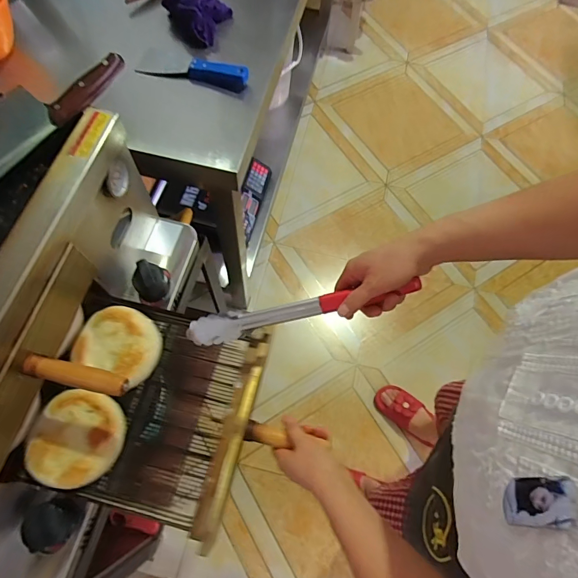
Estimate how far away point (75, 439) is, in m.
0.524
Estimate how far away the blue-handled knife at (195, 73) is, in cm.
74.6
